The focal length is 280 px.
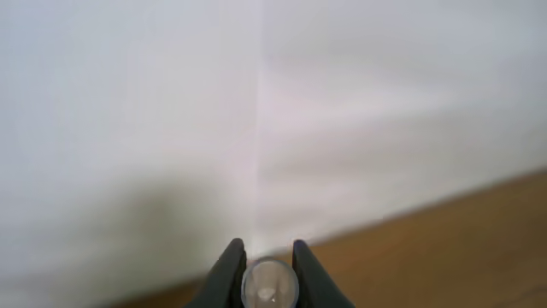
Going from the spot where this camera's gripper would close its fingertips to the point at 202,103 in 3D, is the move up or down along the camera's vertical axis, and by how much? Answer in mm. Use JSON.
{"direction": "up", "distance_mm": 80}

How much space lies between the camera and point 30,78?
0.604ft

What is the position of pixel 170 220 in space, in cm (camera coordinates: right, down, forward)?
(-11.1, 7.4, 31.3)

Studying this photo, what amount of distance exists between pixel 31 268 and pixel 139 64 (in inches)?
9.87

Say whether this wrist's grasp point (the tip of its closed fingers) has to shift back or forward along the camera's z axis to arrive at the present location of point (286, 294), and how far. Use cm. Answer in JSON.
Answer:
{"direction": "back", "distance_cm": 2.4}

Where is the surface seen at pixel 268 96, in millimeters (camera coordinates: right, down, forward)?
(0, -55, 261)

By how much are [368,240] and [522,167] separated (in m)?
0.423

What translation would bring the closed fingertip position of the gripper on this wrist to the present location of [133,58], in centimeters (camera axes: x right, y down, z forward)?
(-9.8, -10.6, 10.3)

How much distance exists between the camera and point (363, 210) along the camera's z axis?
45.6cm

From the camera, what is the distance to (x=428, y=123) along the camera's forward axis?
0.378m

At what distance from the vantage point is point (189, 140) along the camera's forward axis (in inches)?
10.21

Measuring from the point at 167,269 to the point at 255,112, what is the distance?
247 mm

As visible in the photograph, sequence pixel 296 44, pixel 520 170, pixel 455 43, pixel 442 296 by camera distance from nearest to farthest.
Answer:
1. pixel 296 44
2. pixel 455 43
3. pixel 442 296
4. pixel 520 170

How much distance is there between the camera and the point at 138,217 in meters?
0.294

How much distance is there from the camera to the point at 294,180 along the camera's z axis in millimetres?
349

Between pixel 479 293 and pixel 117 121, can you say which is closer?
pixel 117 121

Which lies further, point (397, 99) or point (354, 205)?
point (354, 205)

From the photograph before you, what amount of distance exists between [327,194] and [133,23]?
12.12 inches

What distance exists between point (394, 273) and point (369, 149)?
198 mm

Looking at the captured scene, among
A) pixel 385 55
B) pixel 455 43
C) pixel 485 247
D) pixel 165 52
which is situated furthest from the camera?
pixel 485 247

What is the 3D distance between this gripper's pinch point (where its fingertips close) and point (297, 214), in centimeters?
30.4

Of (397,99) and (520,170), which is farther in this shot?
(520,170)

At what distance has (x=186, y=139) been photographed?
25.8 centimetres

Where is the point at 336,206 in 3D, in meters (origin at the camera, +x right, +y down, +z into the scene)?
(0.102, 0.078, 0.419)

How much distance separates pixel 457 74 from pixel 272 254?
0.352 meters

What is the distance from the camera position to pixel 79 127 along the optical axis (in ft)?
0.706

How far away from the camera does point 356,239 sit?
0.455 meters
